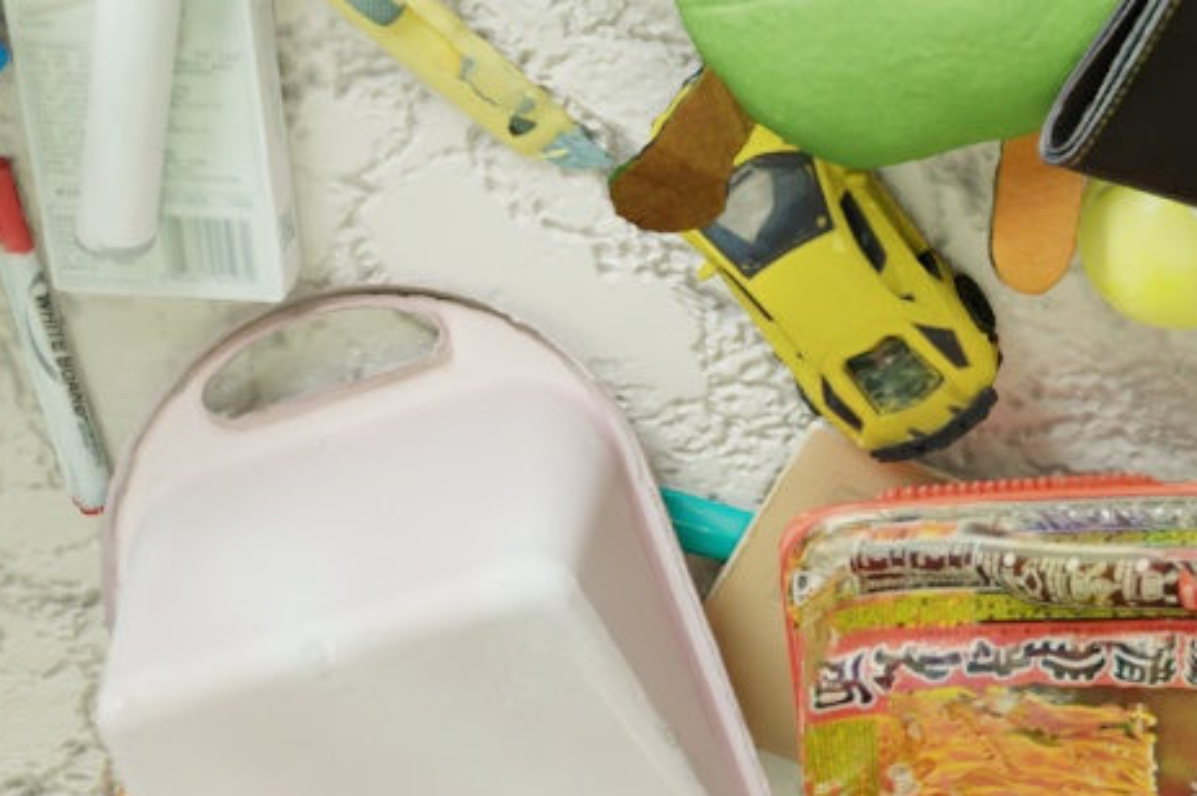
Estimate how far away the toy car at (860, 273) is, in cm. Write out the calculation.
Endpoints: (731, 164), (976, 426)
Physical span ≈ 12.1 cm
Apparent span = √((976 - 731)² + (426 - 164)²) = 359 px
Focal length ≈ 2370 px
Distance from the camera = focal length × physical span / apparent span = 2370 × 12.1 / 359 = 79.9 cm
